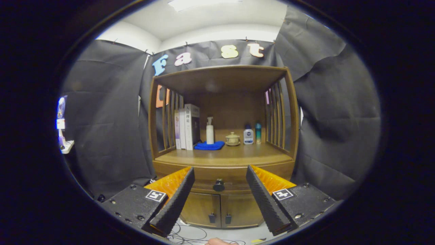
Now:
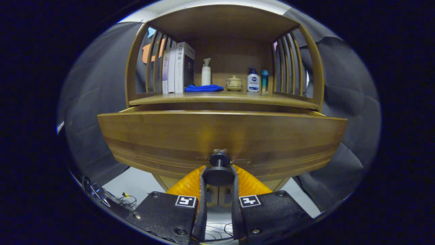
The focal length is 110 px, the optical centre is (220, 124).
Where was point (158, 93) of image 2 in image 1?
[173, 148]
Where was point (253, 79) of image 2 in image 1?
[248, 133]
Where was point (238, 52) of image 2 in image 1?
[235, 108]
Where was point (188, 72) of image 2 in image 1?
[195, 130]
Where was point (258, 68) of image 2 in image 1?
[252, 121]
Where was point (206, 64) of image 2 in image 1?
[209, 123]
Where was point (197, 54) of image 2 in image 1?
[201, 111]
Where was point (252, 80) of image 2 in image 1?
[247, 135]
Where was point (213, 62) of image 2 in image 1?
[215, 118]
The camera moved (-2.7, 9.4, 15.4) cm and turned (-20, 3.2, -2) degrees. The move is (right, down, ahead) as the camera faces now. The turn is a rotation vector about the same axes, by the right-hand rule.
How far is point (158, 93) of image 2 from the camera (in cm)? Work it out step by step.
In image 1: (173, 148)
Lens distortion: too large to triangulate
Depth by eye: about 36.8 cm
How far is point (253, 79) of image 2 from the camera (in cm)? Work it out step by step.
In image 1: (248, 133)
Lens distortion: too large to triangulate
Depth by eye: about 45.3 cm
